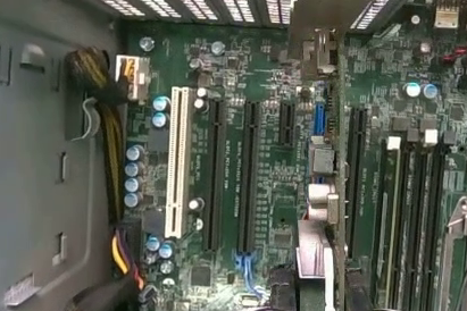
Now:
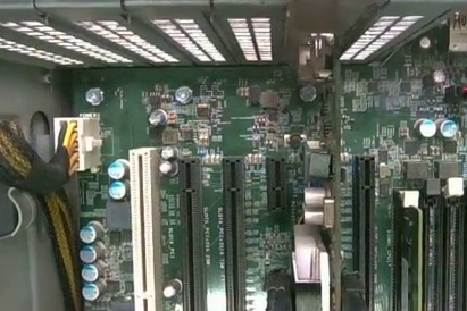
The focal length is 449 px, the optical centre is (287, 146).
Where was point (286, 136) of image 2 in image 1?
[298, 88]
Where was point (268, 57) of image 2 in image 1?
[287, 21]
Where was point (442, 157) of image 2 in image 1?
[424, 115]
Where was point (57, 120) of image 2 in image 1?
[119, 57]
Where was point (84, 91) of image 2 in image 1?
[138, 39]
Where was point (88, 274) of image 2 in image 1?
[130, 185]
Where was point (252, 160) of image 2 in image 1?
[269, 105]
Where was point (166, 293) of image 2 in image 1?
[191, 205]
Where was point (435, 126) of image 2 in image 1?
[419, 88]
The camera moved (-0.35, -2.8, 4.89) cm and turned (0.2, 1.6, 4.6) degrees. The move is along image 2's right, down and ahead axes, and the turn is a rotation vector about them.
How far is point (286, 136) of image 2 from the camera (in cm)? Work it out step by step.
In image 1: (298, 88)
Lens distortion: small
Without the rotation = (298, 88) rotated by (-0.2, -1.6, -4.6) degrees = (281, 89)
Shift in y = 89 - 136 = -47 px
Pixels from centre = 89 - 146 = -57 px
Depth = (focal length * move down - pixels from centre * move ahead) / shift = (449 * (-2.8) - (-57) * 4.89) / (-47) = (-1257.2 - (-278.73)) / (-47) = -978.47 / (-47) = 20.8 cm
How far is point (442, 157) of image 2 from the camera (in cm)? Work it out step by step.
In image 1: (424, 115)
Lens distortion: small
Without the rotation = (424, 115) rotated by (-0.2, -1.6, -4.6) degrees = (408, 107)
Shift in y = 107 - 157 = -50 px
Pixels from centre = 107 - 146 = -39 px
Depth = (focal length * move down - pixels from centre * move ahead) / shift = (449 * (-2.8) - (-39) * 4.89) / (-50) = (-1257.2 - (-190.71)) / (-50) = -1066.49 / (-50) = 21.3 cm
